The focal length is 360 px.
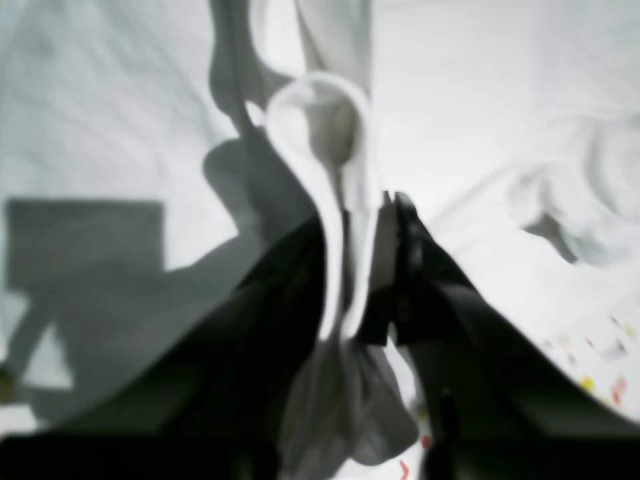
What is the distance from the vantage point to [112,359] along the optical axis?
168mm

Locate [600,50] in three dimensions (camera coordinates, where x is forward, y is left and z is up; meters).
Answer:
(0.270, -0.230, 0.157)

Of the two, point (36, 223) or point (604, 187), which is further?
point (604, 187)

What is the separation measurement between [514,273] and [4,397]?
25.9cm

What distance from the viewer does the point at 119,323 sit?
0.171 m

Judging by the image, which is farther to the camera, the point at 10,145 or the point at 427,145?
the point at 427,145

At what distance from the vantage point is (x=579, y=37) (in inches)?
10.52

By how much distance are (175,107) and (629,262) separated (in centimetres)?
31.4

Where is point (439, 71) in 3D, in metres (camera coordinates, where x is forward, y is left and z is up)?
(0.232, -0.080, 0.112)

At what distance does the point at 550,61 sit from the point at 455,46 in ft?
0.274

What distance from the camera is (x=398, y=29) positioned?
233mm

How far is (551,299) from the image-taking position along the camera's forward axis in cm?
21.8

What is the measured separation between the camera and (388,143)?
21.4cm

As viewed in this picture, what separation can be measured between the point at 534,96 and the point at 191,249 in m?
0.249

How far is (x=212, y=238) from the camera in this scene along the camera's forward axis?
186mm

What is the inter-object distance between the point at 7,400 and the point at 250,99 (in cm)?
17.1

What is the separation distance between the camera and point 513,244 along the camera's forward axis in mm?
219

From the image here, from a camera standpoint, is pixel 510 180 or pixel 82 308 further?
pixel 510 180

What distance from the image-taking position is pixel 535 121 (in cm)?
24.1

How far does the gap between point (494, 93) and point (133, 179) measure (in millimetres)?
227

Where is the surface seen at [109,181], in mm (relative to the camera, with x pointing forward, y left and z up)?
(183, 98, 27)
